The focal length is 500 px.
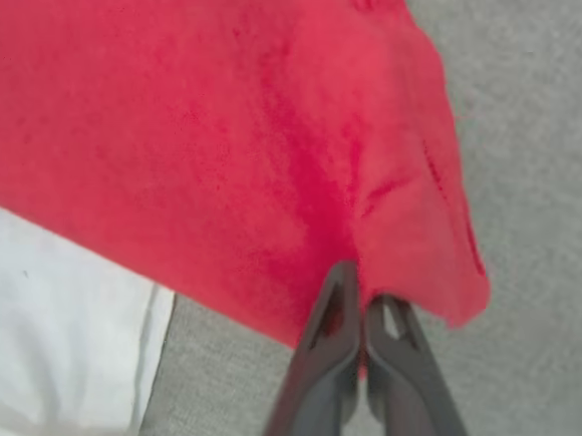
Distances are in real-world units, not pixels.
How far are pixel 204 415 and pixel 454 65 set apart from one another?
0.502 ft

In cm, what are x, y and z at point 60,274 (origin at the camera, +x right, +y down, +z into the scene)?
(-7.9, 2.0, 18.0)

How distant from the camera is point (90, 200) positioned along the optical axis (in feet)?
0.563

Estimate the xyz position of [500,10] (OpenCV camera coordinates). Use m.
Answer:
(0.068, -0.068, 0.156)

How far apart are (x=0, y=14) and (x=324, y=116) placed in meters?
0.105

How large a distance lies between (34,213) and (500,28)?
0.545ft

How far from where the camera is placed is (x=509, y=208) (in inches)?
6.32

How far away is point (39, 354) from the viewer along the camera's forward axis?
18.1cm

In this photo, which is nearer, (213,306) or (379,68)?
(379,68)

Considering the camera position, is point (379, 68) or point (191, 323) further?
point (191, 323)

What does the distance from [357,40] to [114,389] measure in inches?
5.82

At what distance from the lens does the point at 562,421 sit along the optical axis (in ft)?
0.546

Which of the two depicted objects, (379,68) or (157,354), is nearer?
(379,68)

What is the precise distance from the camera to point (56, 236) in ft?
0.586

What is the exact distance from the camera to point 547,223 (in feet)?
0.524

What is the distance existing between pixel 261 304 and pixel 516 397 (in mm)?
99

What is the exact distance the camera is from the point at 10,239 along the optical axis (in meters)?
0.181

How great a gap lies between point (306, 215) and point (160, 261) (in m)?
0.052

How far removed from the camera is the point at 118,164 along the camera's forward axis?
0.554 ft

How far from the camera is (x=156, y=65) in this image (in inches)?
6.49

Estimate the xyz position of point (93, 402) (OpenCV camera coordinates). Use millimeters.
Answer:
(-73, 68, 186)
